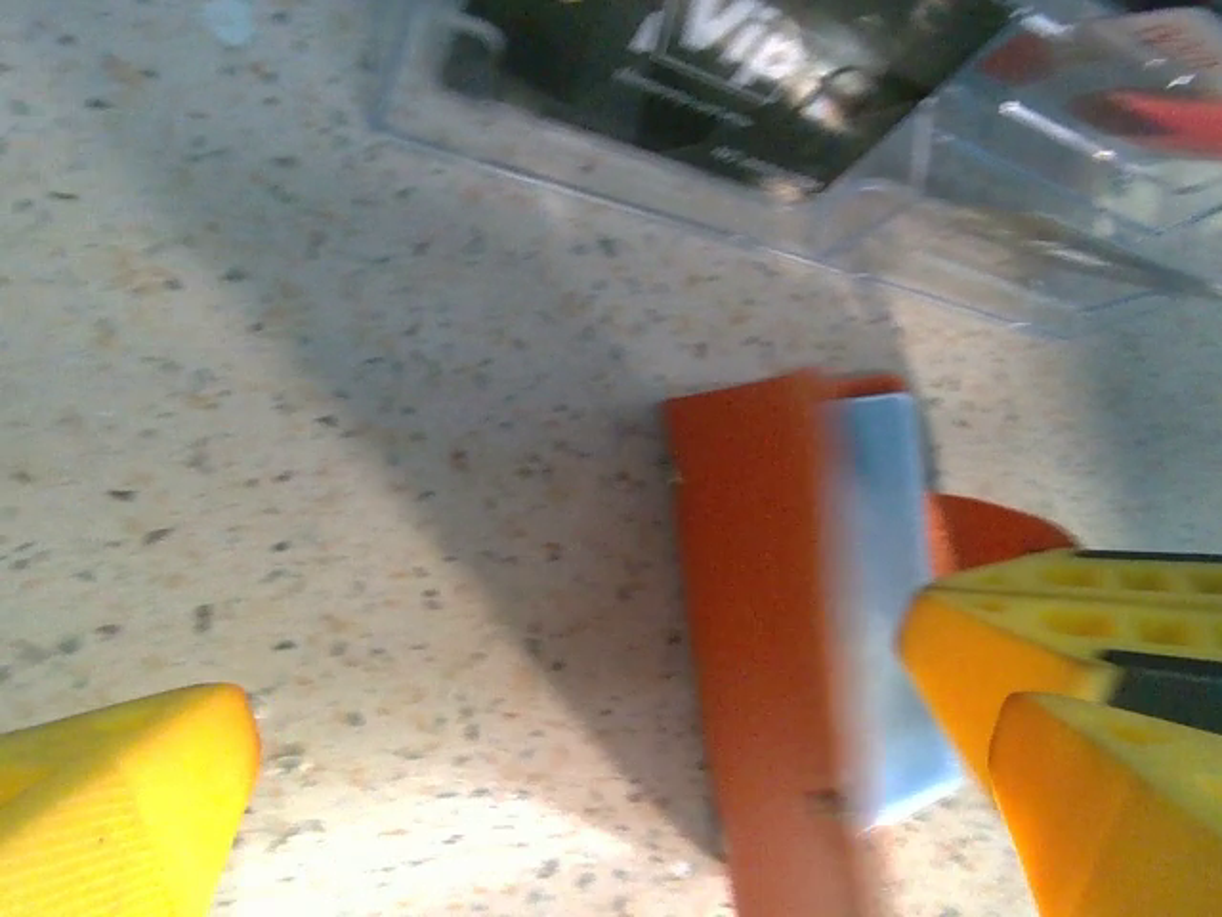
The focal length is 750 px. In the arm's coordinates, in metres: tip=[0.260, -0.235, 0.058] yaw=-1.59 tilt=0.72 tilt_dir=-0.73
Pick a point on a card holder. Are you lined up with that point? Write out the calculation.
Card holder: at (764, 631)
Where the gripper would land, going straight down: (492, 659)
Error right in the picture ≈ 0.042 m
Error up in the picture ≈ 0.006 m
Picture right, in the arm's axes = (cos(yaw), sin(yaw)) = (cos(-1.59), sin(-1.59)) = (-0.019, -1.000)
Picture up, in the arm's axes = (-sin(yaw), cos(yaw)) = (1.000, -0.019)
Move = error right × picture right + error up × picture up = 0.042 × (-0.019, -1.000) + 0.006 × (1.000, -0.019) = (0.005, -0.042) m
Target = tip + move = (0.260, -0.235) + (0.005, -0.042) = (0.265, -0.277) m
Length of the move = √(0.005² + (-0.042)²) = 0.042 m
Lined up (within 0.02 m)? 0.042 ≥ 0.02, so no
